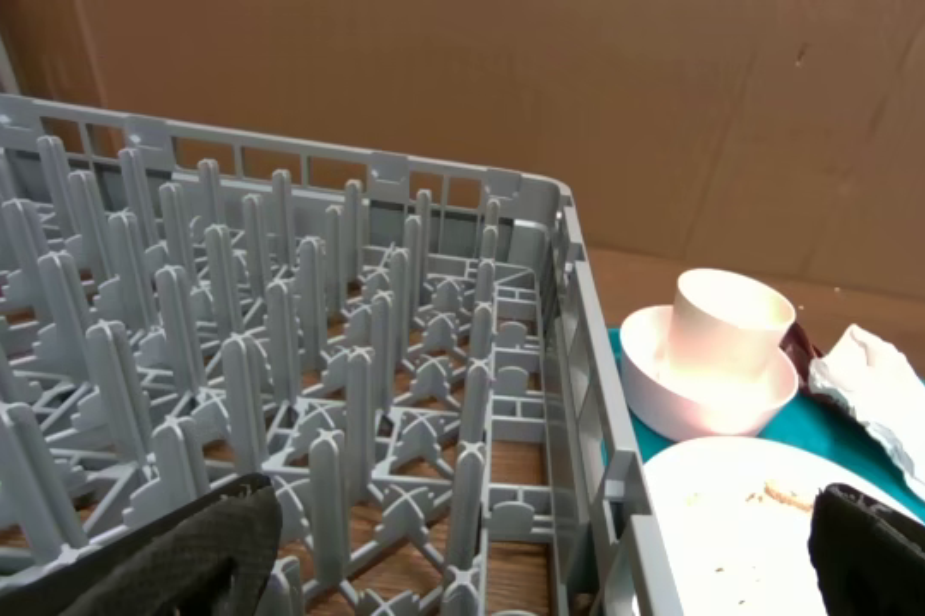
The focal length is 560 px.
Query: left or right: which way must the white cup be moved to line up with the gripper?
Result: Left.
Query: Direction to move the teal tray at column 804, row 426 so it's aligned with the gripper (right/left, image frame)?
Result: Left.
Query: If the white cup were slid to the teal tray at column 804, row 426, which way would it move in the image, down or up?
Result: Down.
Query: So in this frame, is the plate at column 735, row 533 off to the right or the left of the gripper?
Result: Right.
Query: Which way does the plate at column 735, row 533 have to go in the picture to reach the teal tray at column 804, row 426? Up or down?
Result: Up.
